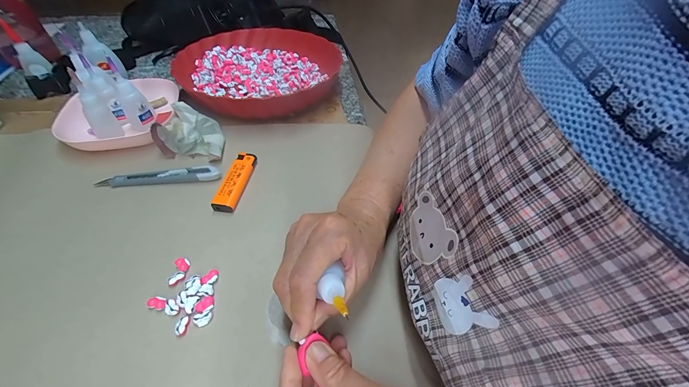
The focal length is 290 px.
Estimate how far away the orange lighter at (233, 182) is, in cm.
33.2
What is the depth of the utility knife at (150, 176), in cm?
33.6
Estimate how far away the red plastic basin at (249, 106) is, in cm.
45.2
